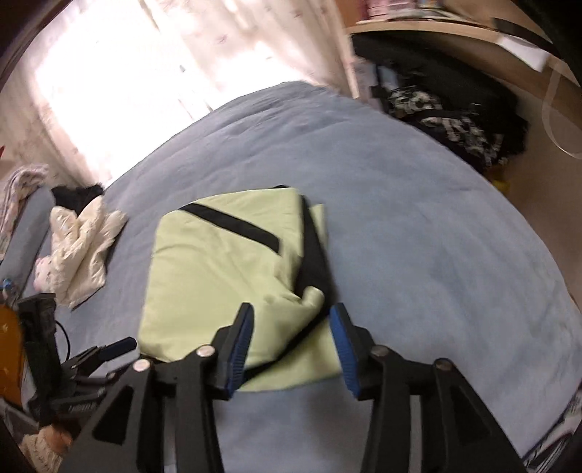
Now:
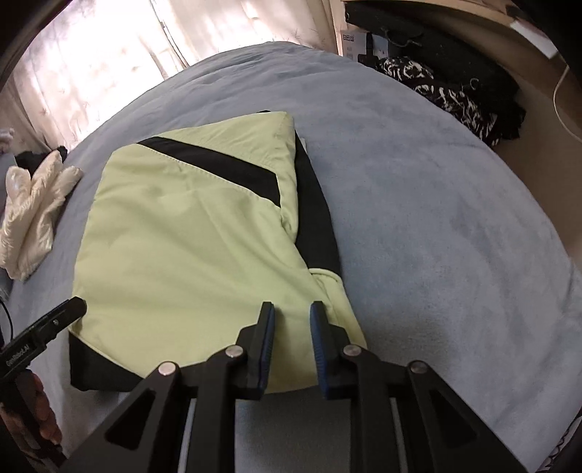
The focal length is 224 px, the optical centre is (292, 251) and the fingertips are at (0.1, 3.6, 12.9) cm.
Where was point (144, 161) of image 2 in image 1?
[189, 225]
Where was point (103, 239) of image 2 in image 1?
[162, 286]
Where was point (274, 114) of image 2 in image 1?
[286, 191]
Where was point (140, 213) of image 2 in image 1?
[188, 267]
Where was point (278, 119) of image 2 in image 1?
[288, 197]
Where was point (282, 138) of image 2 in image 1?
[291, 213]
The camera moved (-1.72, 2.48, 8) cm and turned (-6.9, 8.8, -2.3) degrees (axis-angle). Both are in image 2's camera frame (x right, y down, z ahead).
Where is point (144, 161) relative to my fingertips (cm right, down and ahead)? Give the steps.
Match in image 1: (189, 225)
Lens distortion: too large to triangulate
Depth by eye: about 21.7 cm
Right of the camera: about -18.2 cm
Down from the camera: about -11.2 cm
Offset = (right, down, depth) - fingertips = (-18.2, -11.2, 21.7) - (0.1, 3.6, 12.9) = (-18.3, -14.8, 8.8) cm
Is that point where the fingertips would close? no
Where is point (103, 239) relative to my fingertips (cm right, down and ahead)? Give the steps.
Match in image 1: (162, 286)
Lens distortion: too large to triangulate
Depth by eye: about 17.6 cm
Right of the camera: about -20.2 cm
Down from the camera: about -1.3 cm
Offset = (right, down, depth) - fingertips = (-20.2, -1.3, 17.6) - (0.1, 3.6, 12.9) = (-20.3, -4.9, 4.7) cm
Is that point where the fingertips would close? no
